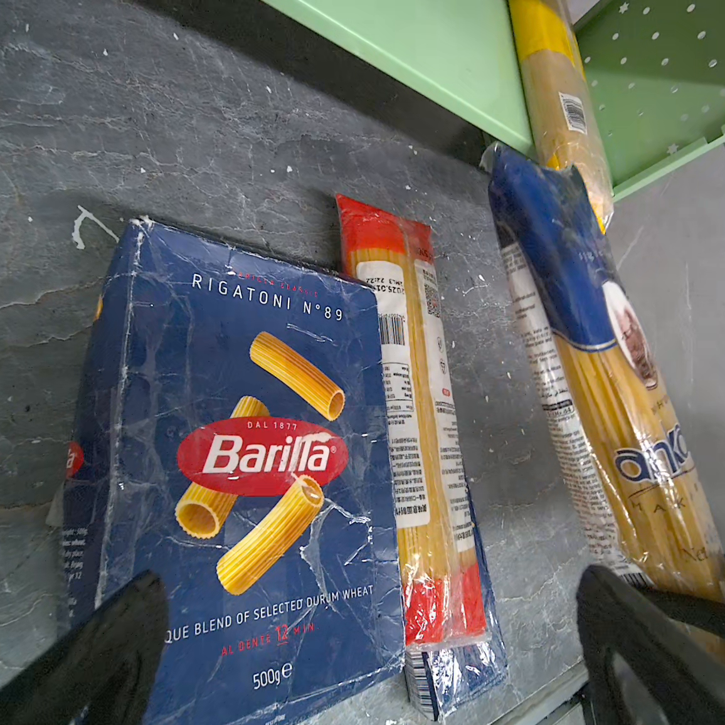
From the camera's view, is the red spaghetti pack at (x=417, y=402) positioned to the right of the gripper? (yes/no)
Yes.

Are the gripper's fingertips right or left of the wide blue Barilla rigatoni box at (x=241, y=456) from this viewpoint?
right

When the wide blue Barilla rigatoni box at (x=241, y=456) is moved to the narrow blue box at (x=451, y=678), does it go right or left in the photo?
right

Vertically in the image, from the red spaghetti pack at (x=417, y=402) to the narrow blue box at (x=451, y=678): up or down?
down

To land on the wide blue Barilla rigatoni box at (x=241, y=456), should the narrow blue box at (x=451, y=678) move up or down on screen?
up

